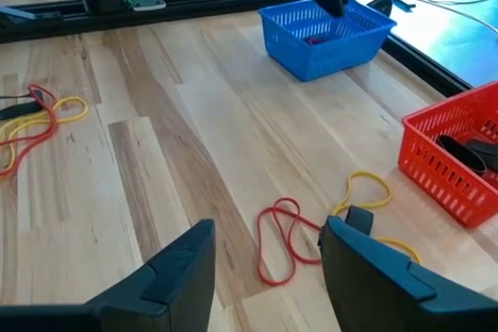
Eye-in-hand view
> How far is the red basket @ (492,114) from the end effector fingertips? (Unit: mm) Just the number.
380
